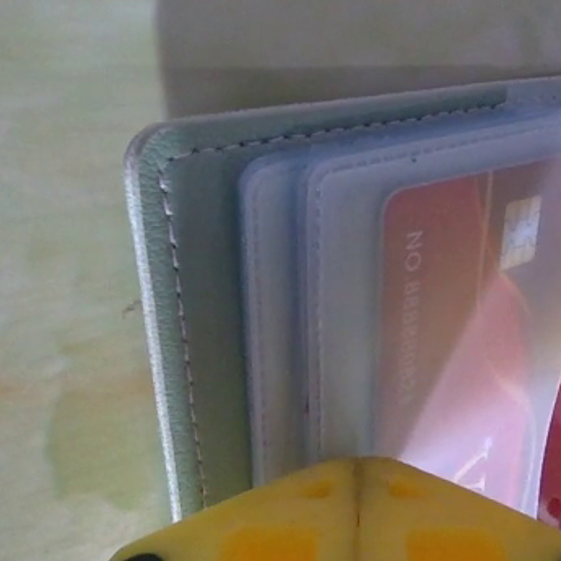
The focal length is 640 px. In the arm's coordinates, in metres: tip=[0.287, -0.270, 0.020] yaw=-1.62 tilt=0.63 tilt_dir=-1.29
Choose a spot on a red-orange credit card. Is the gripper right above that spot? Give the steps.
Red-orange credit card: at (460, 326)
Where the gripper would land: (358, 451)
Offset right in the picture ≈ 0.016 m
Offset up in the picture ≈ 0.017 m
Picture right, in the arm's axes = (cos(yaw), sin(yaw)) = (cos(-1.62), sin(-1.62)) = (-0.049, -0.999)
Picture up, in the arm's axes = (-sin(yaw), cos(yaw)) = (0.999, -0.049)
Move = offset right * picture right + offset up * picture up = 0.016 * (-0.049, -0.999) + 0.017 * (0.999, -0.049) = (0.016, -0.017) m
Goal = tip + move = (0.287, -0.270) + (0.016, -0.017) = (0.303, -0.287) m
Distance to move = sqrt(0.016^2 + (-0.017)^2) = 0.023 m
Lined up (within 0.02 m)? 0.023 >= 0.02, so no
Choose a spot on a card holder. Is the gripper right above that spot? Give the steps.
Card holder: at (186, 166)
Where the gripper would land: (358, 451)
Offset right in the picture ≈ -0.022 m
Offset up in the picture ≈ 0.044 m
Picture right, in the arm's axes = (cos(yaw), sin(yaw)) = (cos(-1.62), sin(-1.62)) = (-0.049, -0.999)
Picture up, in the arm's axes = (-sin(yaw), cos(yaw)) = (0.999, -0.049)
Move = offset right * picture right + offset up * picture up = -0.022 * (-0.049, -0.999) + 0.044 * (0.999, -0.049) = (0.045, 0.020) m
Goal = tip + move = (0.287, -0.270) + (0.045, 0.020) = (0.332, -0.250) m
Distance to move = sqrt(0.045^2 + 0.020^2) = 0.049 m
Lined up (within 0.02 m)? 0.049 >= 0.02, so no
